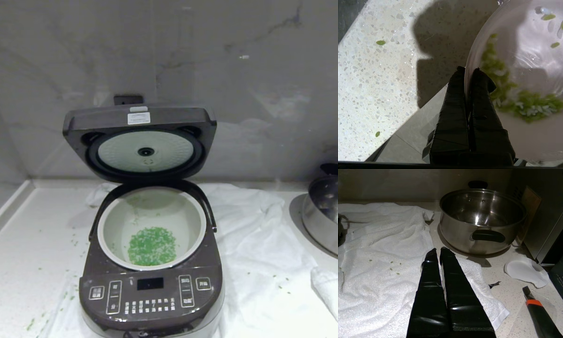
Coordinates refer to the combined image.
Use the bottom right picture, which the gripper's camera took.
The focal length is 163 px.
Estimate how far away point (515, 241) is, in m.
0.540
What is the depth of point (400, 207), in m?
0.649
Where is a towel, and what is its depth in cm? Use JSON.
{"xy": [379, 270], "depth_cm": 43.3}
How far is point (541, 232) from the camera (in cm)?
43.0
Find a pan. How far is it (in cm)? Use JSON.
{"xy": [482, 219], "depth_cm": 58.3}
